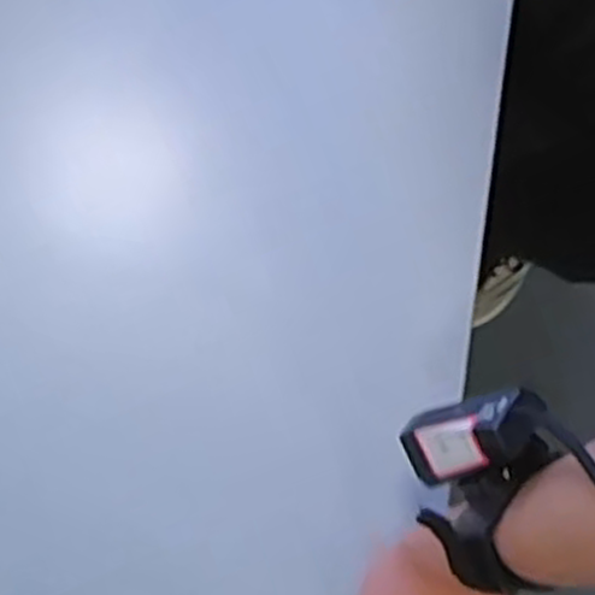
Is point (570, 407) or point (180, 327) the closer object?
point (180, 327)

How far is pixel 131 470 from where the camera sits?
53.1 cm

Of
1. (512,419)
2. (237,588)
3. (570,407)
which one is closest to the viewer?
(512,419)

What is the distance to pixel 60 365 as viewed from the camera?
0.539m

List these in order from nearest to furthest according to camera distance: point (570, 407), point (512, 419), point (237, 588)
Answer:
point (512, 419) → point (237, 588) → point (570, 407)

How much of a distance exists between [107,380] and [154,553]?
107 mm

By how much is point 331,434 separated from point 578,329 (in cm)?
58.0

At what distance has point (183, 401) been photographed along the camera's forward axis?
55.0 centimetres

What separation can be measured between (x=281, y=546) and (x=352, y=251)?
0.185 m

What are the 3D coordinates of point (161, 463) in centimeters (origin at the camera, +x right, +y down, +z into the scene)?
(-8.1, 9.9, 53.4)

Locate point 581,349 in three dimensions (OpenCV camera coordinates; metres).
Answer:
(0.312, 0.059, 1.028)

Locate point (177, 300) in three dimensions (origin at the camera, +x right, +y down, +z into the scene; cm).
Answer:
(-7.5, 0.2, 56.4)

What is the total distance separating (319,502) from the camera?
533 millimetres

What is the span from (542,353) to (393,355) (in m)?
0.533

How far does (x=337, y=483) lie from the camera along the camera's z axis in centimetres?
53.5

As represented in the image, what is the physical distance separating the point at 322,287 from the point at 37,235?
17.9 cm

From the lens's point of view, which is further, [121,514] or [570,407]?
[570,407]

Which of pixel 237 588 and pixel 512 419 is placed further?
pixel 237 588

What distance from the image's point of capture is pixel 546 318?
1.056 meters

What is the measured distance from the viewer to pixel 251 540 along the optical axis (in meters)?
0.524

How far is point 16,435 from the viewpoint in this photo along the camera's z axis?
1.709 feet

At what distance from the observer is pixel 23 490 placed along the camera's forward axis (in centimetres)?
51.1

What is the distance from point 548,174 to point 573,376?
0.253m
